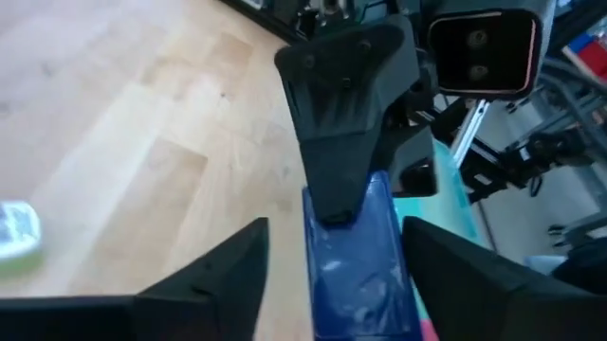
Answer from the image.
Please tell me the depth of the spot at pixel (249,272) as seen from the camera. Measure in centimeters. That's 8.1 cm.
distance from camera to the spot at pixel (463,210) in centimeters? About 38.1 cm.
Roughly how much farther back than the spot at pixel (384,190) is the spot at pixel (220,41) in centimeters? Close to 28.3 cm.
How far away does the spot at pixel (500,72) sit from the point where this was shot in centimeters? Around 14.9 cm.
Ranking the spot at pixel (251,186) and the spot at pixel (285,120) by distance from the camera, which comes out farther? The spot at pixel (285,120) is the more distant one.
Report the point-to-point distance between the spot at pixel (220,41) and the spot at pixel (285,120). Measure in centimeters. approx 13.7 cm
